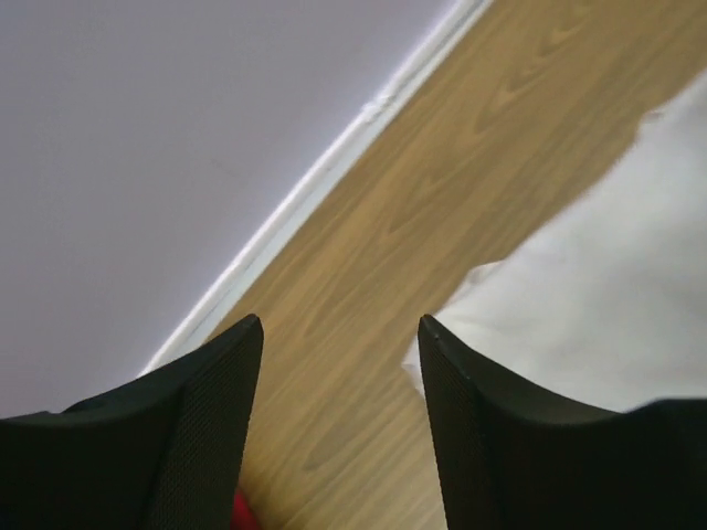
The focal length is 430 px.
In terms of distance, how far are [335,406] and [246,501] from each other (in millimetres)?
99

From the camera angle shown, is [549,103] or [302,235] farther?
[302,235]

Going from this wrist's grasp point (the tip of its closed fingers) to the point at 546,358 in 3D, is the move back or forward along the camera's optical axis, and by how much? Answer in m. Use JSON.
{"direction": "forward", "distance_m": 0.074}

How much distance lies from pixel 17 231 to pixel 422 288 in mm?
250

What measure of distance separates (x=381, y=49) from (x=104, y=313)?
29.4cm

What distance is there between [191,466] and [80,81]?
225 millimetres

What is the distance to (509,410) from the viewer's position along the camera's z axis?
0.069 meters

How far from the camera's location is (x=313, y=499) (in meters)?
0.288

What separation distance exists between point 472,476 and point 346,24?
0.303 meters

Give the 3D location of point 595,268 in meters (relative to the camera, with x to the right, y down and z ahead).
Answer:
(0.124, -0.001, 0.222)

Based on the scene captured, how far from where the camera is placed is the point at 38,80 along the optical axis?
212mm

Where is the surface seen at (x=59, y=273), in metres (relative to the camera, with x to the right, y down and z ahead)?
(-0.199, 0.002, 0.287)

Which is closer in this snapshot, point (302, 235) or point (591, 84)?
point (591, 84)

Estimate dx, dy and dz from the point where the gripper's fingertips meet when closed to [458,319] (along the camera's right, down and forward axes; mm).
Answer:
(62, 8, 87)

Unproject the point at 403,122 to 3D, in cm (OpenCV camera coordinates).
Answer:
(3.6, -11.2, 32.7)

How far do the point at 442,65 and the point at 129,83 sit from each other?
0.214m

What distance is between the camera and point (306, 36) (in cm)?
28.5

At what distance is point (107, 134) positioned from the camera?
248 mm

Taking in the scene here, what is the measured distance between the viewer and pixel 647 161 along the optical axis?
0.733 feet

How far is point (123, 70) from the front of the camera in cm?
23.2

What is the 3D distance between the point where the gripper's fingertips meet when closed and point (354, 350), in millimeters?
156

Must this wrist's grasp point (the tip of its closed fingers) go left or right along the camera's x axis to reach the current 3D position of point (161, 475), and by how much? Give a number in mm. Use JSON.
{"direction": "left", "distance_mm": 26}

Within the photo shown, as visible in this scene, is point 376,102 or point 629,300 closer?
point 629,300

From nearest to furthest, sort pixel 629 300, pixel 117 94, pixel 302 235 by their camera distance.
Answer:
pixel 629 300
pixel 117 94
pixel 302 235

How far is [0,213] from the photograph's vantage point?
0.791ft

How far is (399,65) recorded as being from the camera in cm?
34.3

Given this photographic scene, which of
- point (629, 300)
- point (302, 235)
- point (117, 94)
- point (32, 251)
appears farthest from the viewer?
point (302, 235)
